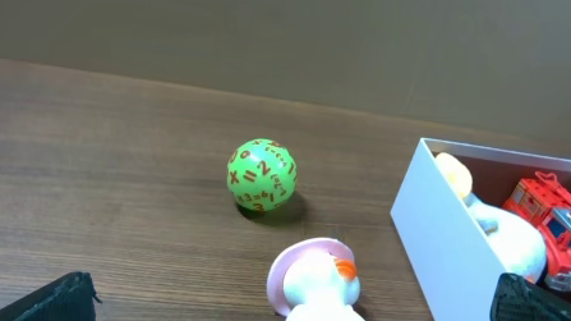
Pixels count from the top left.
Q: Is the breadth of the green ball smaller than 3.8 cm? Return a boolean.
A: False
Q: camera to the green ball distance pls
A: Approximately 35.2 cm
